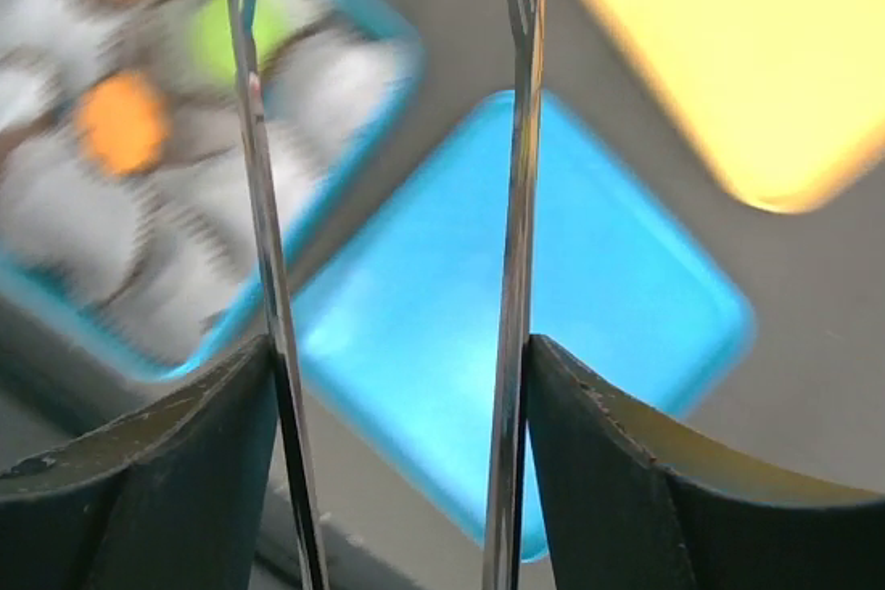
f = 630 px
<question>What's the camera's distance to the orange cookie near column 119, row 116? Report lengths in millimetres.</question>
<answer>about 285 millimetres</answer>
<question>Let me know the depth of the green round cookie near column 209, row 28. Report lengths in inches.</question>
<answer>about 12 inches</answer>
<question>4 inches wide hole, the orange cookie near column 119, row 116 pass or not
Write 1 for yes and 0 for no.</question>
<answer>1</answer>
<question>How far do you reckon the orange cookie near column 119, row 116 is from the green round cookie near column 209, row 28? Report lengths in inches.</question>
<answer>about 2 inches</answer>
